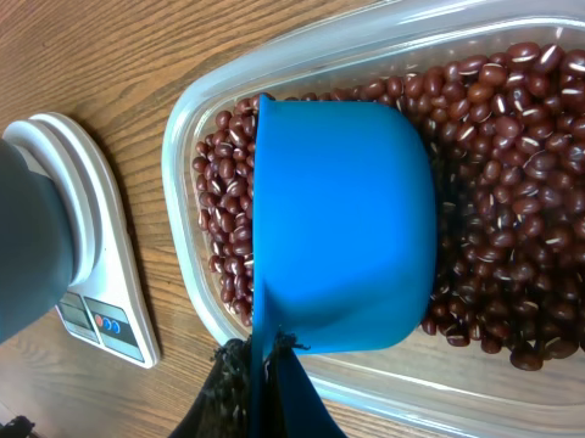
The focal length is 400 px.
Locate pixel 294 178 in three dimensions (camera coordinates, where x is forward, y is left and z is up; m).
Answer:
(0.099, 0.000, 0.010)

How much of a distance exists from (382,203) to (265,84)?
5.7 centimetres

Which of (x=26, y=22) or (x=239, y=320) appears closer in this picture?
(x=239, y=320)

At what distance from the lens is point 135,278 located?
31.4 centimetres

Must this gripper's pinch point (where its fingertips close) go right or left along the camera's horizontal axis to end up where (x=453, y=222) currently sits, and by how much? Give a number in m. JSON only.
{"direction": "right", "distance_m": 0.056}

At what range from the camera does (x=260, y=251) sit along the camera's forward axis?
0.094 meters

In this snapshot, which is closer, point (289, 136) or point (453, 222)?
point (289, 136)

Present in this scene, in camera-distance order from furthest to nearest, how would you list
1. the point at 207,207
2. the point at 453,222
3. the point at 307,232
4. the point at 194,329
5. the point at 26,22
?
the point at 26,22
the point at 194,329
the point at 207,207
the point at 453,222
the point at 307,232

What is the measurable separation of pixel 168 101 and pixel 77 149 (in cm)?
9.1

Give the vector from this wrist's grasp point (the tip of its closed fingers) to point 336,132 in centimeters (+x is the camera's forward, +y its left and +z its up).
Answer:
(1.2, -1.8, 5.8)

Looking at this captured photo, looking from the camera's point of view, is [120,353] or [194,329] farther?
[120,353]

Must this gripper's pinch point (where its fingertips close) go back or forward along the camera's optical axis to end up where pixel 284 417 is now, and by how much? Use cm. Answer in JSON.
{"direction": "back", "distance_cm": 3.5}

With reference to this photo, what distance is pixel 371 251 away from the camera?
9.8 cm

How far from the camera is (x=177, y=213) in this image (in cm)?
15.8

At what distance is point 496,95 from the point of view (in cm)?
10.8

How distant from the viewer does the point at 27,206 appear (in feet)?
0.827

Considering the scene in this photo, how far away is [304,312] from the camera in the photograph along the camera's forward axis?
97mm

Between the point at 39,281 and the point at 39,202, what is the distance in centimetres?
5.5

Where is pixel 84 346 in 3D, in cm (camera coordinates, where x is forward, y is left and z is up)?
(42.7, 23.3, -14.3)

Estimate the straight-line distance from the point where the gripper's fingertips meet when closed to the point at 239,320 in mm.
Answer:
74

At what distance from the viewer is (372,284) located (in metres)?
0.099

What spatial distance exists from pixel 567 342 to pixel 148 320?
292 millimetres

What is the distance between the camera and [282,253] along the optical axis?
0.312 ft

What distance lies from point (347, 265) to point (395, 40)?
0.189 feet

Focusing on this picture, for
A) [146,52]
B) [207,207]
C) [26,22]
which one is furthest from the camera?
[26,22]

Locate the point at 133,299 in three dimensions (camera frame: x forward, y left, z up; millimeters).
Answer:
(309, 128, -65)

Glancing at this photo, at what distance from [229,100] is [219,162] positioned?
2.2 centimetres
